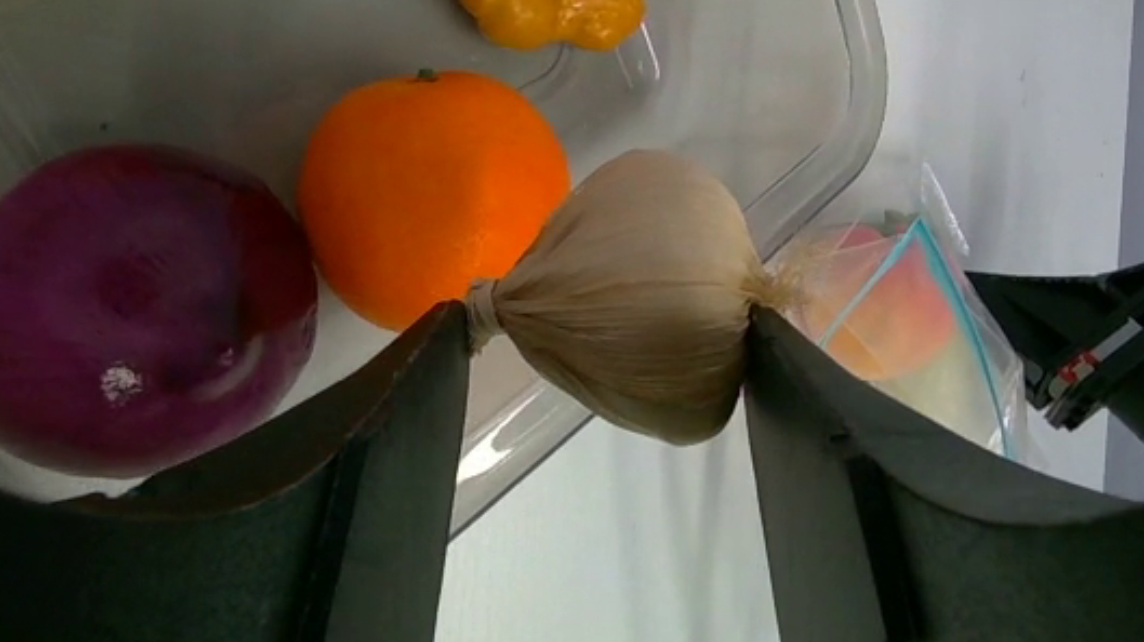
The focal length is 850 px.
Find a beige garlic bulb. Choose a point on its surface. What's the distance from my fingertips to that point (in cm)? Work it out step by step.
Where the fingertips would meet: at (610, 325), depth ~ 14.9 cm
Beige garlic bulb: at (630, 284), depth ~ 13.0 cm
Ahead = object depth - fingertip depth = 13.0 - 14.9 = -1.9 cm
Right of the fingertips ~ 0.3 cm
Down from the fingertips ~ -0.9 cm
Distance = sqrt(ahead**2 + right**2 + down**2) = sqrt((-1.9)**2 + 0.3**2 + (-0.9)**2) = 2.1 cm
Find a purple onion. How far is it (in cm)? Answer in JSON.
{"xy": [124, 305], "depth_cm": 17.0}
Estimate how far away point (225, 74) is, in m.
0.243
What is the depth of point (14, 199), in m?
0.175
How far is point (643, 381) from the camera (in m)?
0.133
